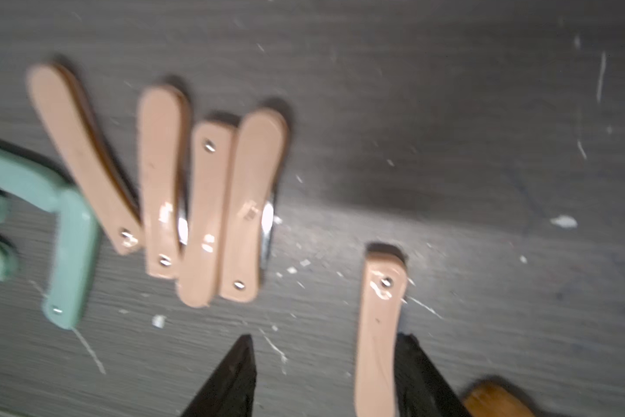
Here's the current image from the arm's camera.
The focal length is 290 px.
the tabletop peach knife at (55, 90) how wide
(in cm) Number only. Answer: 2.2
